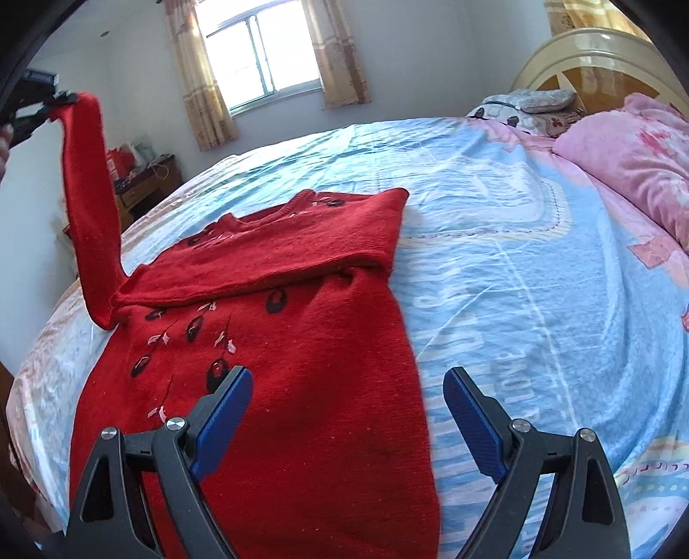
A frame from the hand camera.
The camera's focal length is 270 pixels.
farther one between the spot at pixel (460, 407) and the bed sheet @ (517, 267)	bed sheet @ (517, 267)
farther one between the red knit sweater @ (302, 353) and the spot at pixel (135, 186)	spot at pixel (135, 186)
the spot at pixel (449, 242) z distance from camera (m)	0.247
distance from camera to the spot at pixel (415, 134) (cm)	68.3
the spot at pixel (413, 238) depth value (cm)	26.5
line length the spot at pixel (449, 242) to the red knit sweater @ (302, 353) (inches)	7.1
